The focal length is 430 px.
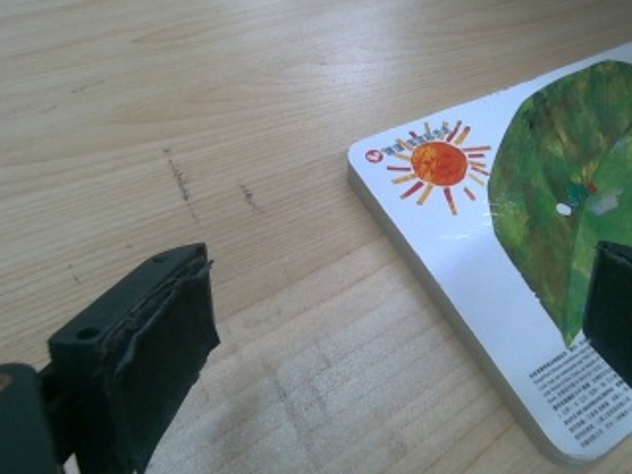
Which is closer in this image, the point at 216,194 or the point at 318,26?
the point at 216,194

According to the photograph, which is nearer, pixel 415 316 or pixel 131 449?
pixel 131 449

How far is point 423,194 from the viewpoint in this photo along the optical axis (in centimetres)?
15.4

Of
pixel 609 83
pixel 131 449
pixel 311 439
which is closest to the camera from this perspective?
pixel 131 449

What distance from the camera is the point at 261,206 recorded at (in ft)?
0.542

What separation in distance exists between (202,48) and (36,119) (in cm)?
8.2

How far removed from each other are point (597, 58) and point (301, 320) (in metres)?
0.197

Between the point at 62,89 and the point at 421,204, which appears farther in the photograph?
the point at 62,89

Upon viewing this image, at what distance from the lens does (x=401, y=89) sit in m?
0.206

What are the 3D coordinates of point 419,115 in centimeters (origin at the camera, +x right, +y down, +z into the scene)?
(4.8, -5.6, 19.6)

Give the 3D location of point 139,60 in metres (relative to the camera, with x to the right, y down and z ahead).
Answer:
(-0.085, -0.085, 0.214)

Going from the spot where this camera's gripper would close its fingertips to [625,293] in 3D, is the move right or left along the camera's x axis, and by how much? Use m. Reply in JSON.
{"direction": "right", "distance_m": 0.034}

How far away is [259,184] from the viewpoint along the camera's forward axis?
17.1 centimetres

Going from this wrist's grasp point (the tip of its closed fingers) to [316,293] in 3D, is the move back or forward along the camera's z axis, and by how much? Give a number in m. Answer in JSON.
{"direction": "forward", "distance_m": 0.033}

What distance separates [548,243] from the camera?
14.1 centimetres

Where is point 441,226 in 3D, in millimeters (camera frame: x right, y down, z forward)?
(44, -4, 146)

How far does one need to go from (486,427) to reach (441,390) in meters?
0.016

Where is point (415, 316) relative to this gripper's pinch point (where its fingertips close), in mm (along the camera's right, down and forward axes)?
(14, 19, 28)

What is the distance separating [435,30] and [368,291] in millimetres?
169

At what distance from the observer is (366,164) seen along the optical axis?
162mm

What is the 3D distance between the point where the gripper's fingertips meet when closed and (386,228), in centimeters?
4.5

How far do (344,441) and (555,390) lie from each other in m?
0.062

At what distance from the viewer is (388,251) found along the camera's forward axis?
15.4 centimetres

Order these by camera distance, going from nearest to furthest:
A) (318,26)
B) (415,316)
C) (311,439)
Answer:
(311,439)
(415,316)
(318,26)

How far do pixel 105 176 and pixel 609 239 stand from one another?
0.188 meters

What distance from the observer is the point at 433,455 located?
0.386 ft

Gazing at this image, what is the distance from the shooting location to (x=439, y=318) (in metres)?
0.140
